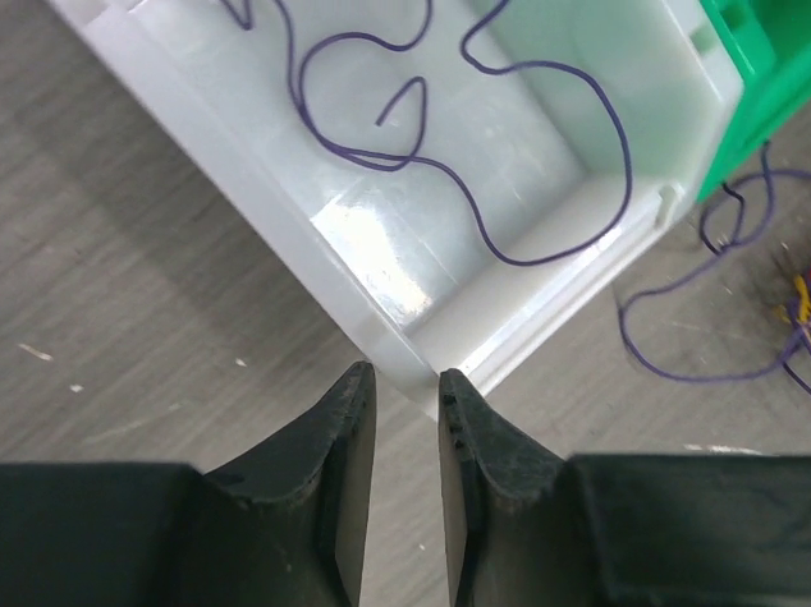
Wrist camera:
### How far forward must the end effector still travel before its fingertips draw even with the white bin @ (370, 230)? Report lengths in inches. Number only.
2.8

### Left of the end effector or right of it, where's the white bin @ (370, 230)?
left

